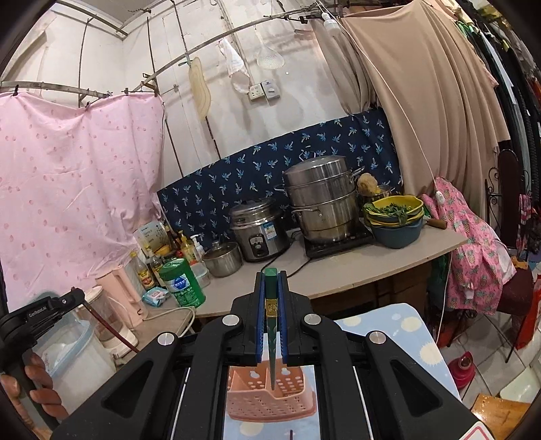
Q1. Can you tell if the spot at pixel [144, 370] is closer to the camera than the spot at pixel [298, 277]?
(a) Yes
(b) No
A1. (a) Yes

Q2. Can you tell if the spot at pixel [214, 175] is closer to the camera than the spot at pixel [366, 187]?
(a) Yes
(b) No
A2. (b) No

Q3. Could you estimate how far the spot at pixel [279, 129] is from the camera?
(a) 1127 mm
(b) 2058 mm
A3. (a) 1127 mm

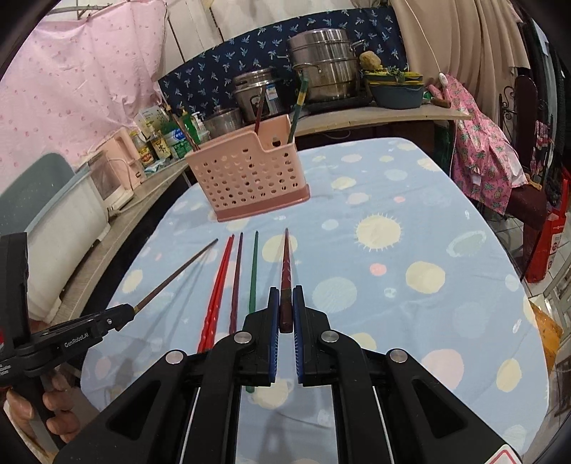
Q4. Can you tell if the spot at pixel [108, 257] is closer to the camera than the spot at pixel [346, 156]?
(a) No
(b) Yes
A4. (b) Yes

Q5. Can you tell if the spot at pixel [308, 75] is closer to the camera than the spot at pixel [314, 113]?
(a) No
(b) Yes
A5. (b) Yes

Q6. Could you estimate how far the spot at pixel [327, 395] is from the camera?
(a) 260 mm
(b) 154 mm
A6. (b) 154 mm

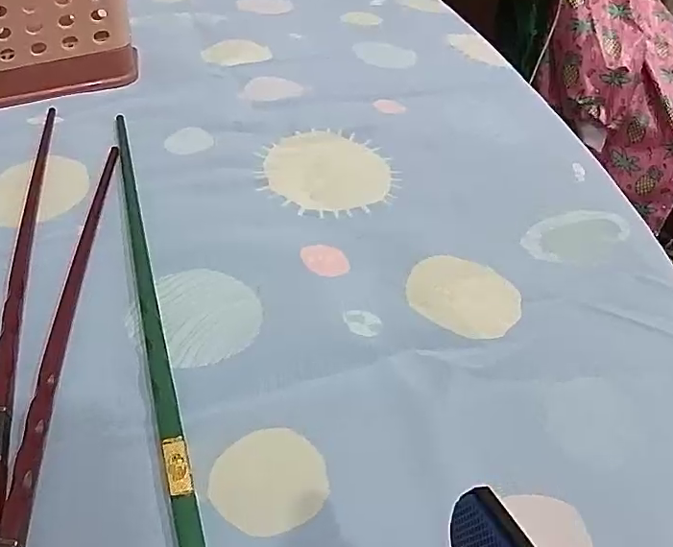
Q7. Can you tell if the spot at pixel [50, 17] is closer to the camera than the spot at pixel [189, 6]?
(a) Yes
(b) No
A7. (a) Yes

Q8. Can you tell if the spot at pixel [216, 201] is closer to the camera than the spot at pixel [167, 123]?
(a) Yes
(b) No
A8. (a) Yes

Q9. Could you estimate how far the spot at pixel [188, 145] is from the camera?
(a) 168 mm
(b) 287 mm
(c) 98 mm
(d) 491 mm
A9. (b) 287 mm

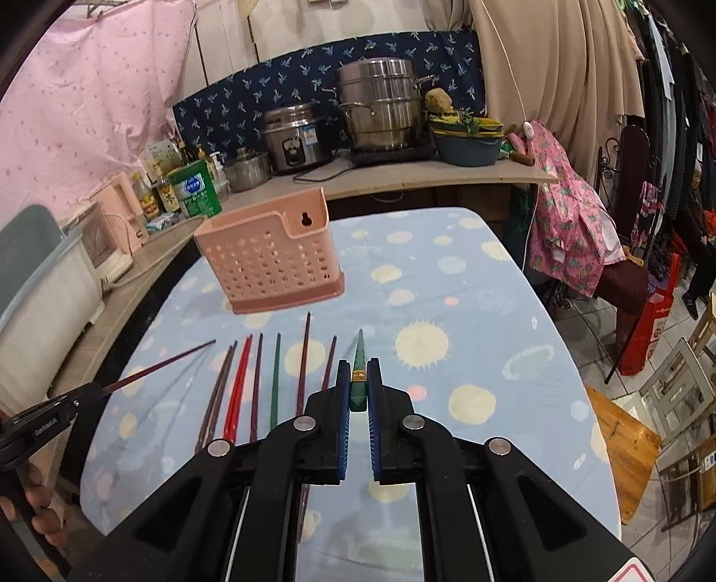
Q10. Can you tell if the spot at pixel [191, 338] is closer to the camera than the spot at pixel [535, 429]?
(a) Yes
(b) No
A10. (b) No

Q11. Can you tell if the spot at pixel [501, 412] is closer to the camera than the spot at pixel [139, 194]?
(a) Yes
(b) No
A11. (a) Yes

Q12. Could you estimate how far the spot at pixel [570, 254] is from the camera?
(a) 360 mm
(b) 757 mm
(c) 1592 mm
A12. (b) 757 mm

